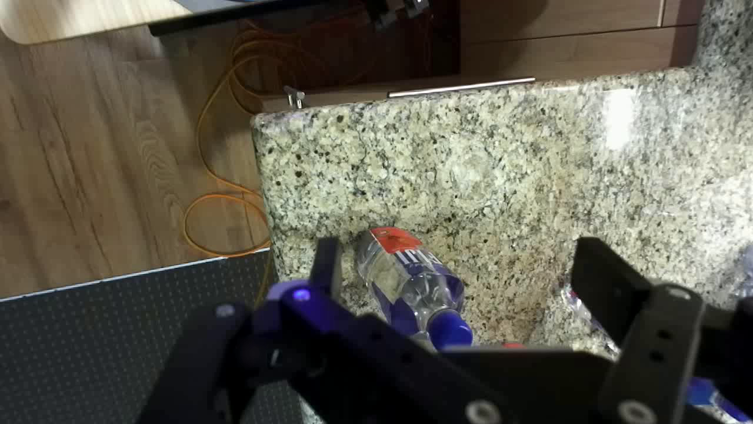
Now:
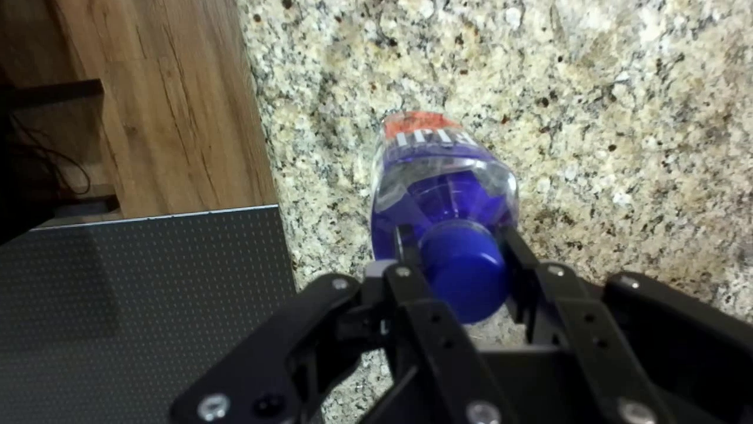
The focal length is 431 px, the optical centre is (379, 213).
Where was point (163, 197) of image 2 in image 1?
[42, 271]
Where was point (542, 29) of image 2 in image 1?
[446, 182]
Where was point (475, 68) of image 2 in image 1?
[410, 204]
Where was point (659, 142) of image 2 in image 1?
[508, 235]
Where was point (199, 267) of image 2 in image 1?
[89, 339]
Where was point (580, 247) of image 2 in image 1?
[472, 299]
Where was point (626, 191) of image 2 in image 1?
[494, 263]
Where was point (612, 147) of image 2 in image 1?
[485, 240]
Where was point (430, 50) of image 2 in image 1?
[385, 196]
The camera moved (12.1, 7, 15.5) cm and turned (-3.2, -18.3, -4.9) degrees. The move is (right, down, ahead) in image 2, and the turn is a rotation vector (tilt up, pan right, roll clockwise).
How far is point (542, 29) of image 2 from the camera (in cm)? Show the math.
Match in image 1: (446, 182)
Lens distortion: small
Without the rotation = (446, 182) rotated by (3.2, 18.3, 4.9) degrees = (605, 166)
Parallax in y = 166 - 29 = 137 px
Pixels from centre = 166 - 213 = -47 px
Depth = (focal length * move down - pixels from centre * move ahead) / parallax = (431 * 7 - (-47) * 15.5) / 137 = (3017 - (-728.5)) / 137 = 3745.5 / 137 = 27.3 cm
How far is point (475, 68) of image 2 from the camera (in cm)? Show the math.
Match in image 1: (410, 204)
Lens distortion: small
Without the rotation = (410, 204) rotated by (3.2, 18.3, 4.9) degrees = (559, 187)
Parallax in y = 187 - 68 = 119 px
Pixels from centre = 187 - 213 = -26 px
Depth = (focal length * move down - pixels from centre * move ahead) / parallax = (431 * 7 - (-26) * 15.5) / 119 = (3017 - (-403)) / 119 = 3420 / 119 = 28.7 cm
